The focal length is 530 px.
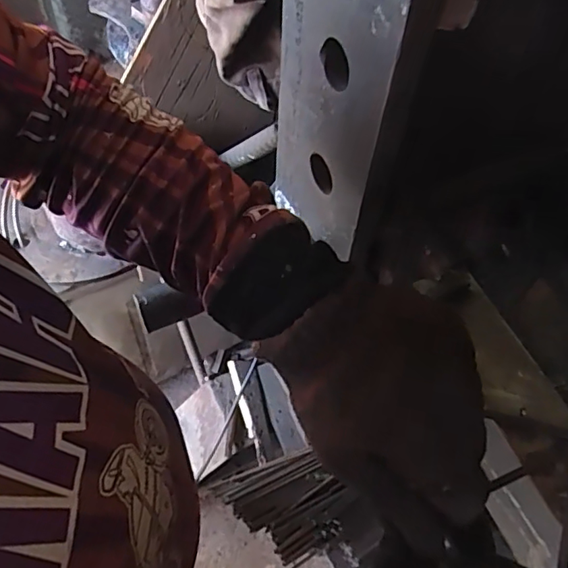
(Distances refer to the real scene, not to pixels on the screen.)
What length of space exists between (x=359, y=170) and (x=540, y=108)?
0.261 metres

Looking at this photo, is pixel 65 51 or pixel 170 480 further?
pixel 170 480

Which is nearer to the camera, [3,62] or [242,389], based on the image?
[3,62]

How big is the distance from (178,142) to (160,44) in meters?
0.303

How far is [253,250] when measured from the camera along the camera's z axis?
11.21 inches

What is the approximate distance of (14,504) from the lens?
0.731 feet

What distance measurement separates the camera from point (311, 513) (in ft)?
2.677

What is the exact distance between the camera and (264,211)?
304 millimetres

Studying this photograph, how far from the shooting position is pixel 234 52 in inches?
17.40

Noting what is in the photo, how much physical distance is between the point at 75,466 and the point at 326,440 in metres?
0.121

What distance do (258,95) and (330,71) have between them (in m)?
0.191

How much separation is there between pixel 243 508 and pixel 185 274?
619 mm

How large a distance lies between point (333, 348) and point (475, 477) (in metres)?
0.084

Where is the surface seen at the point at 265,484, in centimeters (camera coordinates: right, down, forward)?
(-3.2, 30.4, 85.3)

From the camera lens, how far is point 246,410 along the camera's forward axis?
41.66 inches

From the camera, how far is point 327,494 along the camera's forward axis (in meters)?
0.830

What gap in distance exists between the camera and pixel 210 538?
3.927 ft

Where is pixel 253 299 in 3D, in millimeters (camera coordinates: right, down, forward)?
(-18, 7, 288)

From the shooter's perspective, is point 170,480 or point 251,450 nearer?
point 170,480

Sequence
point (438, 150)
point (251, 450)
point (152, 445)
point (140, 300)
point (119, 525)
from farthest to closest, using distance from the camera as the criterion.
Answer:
point (251, 450) > point (438, 150) > point (140, 300) > point (152, 445) > point (119, 525)

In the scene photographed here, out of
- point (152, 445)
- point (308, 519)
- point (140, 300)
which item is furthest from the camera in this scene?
point (308, 519)

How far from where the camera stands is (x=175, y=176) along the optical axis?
30.1 centimetres

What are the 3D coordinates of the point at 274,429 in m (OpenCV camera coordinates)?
(-0.024, 0.278, 1.072)
